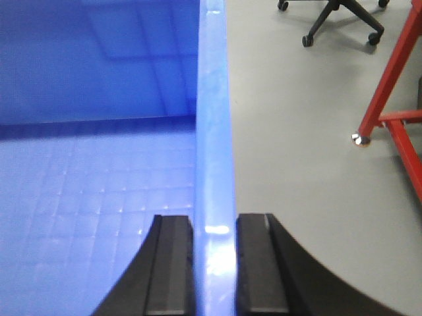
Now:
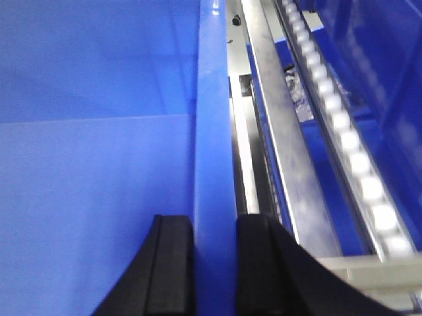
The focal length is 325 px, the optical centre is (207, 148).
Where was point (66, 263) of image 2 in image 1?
[62, 262]
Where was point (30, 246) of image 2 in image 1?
[25, 245]
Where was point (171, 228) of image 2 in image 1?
on the gripper
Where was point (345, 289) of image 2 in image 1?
on the gripper
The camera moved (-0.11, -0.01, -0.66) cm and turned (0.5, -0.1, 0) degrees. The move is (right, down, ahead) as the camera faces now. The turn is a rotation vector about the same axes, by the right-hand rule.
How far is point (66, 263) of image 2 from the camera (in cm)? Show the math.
Same point in image 1: (62, 262)
Lens distortion: small
Without the rotation = (62, 262) rotated by (-0.5, 0.1, 0) degrees = (62, 265)
Disparity in x = 62 - 66 = -4 px, too small to triangulate
Estimated depth: about 27.4 cm
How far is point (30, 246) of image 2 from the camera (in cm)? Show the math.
Same point in image 1: (25, 245)
Lens distortion: small
Without the rotation = (25, 245) rotated by (-0.5, 0.1, 0) degrees = (25, 248)
Disparity in x = 25 - 30 = -5 px, too small to triangulate
Estimated depth: about 28.2 cm
